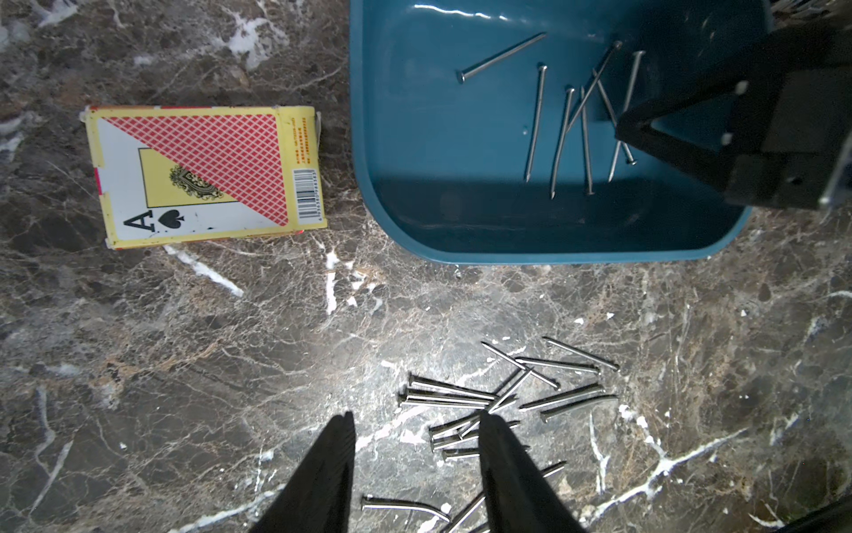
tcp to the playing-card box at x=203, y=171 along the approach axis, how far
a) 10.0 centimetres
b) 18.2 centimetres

a) 10.0 centimetres

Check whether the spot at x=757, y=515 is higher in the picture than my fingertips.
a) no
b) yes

a) no

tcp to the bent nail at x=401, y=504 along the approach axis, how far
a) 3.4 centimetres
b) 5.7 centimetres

b) 5.7 centimetres

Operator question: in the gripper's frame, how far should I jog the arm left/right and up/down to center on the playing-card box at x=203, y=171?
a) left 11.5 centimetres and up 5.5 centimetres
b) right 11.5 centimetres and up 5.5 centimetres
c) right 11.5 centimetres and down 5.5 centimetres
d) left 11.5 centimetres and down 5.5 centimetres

a) left 11.5 centimetres and up 5.5 centimetres

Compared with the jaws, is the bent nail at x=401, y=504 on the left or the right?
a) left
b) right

a) left

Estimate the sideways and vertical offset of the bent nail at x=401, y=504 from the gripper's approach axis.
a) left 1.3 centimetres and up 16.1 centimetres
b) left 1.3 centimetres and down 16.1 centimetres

b) left 1.3 centimetres and down 16.1 centimetres

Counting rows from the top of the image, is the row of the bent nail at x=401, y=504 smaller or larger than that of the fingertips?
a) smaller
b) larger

b) larger

